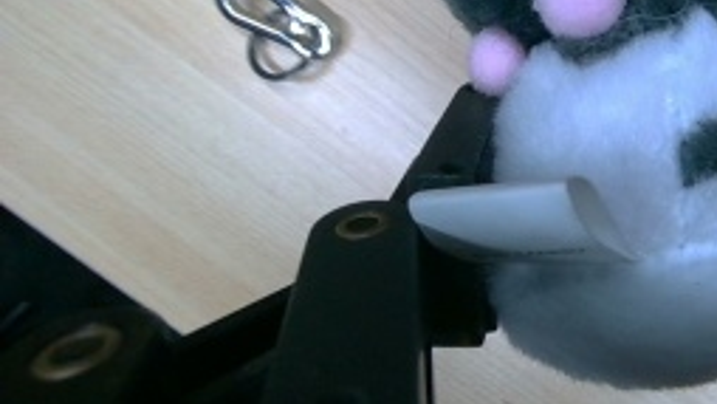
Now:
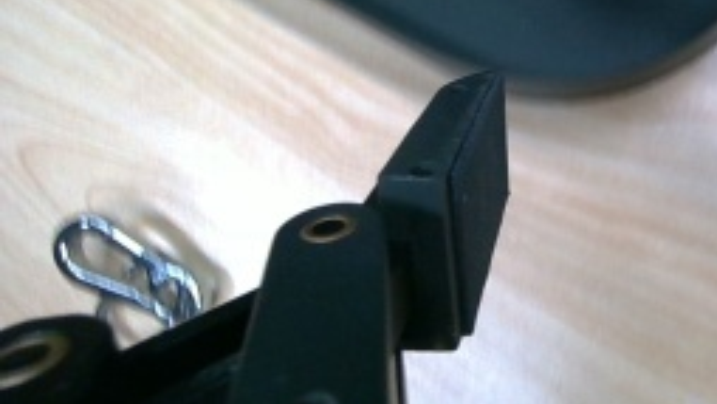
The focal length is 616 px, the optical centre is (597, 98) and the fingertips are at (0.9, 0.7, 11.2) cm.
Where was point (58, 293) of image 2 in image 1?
[214, 32]
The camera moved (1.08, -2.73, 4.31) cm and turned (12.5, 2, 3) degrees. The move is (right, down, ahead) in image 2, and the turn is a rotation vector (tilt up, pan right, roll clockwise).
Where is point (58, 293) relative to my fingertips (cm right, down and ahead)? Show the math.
Same point in image 1: (214, 32)
Lens distortion: small
Without the rotation = (214, 32) rotated by (-12.5, -2, -3) degrees = (182, 188)
Parallax in x = 182 - 58 = 124 px
Pixels from centre = 182 - 597 = -415 px
Depth = (focal length × move right - pixels from centre × move ahead) / parallax = (616 × 1.08 - (-415) × 4.31) / 124 = (665.28 - (-1788.65)) / 124 = 2453.93 / 124 = 19.8 cm
Right of the camera ≈ -17.5 cm
Down from the camera ≈ 6.4 cm
Offset = (right, down, depth) - fingertips = (-17.5, 6.4, 19.8) - (0.9, 0.7, 11.2) = (-18.4, 5.7, 8.6) cm
Between the fingers? no
